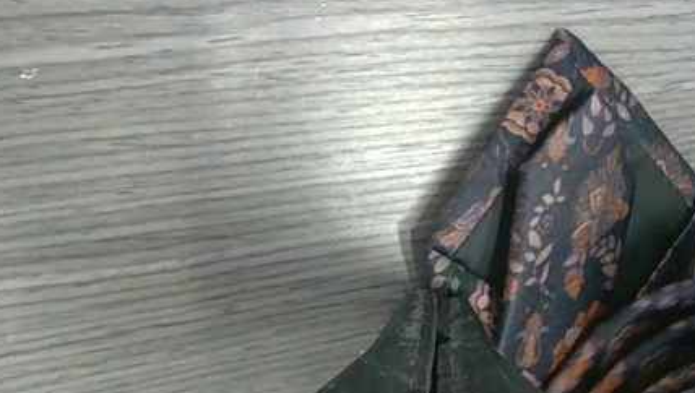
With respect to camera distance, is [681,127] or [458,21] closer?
[458,21]

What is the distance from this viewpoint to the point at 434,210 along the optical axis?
5.75 inches

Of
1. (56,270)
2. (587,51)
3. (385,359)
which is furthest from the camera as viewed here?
(587,51)

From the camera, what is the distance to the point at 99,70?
12.2 cm

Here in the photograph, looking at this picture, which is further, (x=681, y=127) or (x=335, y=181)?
(x=681, y=127)

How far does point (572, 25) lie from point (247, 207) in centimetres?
7.8

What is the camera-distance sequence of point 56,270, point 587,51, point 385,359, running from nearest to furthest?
1. point 385,359
2. point 56,270
3. point 587,51

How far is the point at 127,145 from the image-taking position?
0.411 feet

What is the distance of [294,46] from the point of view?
13.1 cm

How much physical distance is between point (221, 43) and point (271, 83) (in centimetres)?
1.1

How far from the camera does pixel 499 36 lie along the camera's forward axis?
0.143 metres

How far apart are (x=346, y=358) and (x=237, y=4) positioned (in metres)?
0.072

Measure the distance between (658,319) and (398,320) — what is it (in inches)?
2.60

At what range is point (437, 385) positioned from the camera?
0.309ft

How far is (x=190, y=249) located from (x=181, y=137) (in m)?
0.020

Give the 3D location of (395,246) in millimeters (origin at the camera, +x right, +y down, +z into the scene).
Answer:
(10, 10, 145)

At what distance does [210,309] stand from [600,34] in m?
0.100

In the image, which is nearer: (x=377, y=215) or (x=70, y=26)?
(x=70, y=26)

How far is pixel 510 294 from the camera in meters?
0.144

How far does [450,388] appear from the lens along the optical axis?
0.292ft

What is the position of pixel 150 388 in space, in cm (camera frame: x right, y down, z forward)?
(-3.6, 3.6, 13.5)

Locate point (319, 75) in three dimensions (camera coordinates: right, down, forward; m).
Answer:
(-0.005, -0.022, 0.133)

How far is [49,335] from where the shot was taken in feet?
0.418
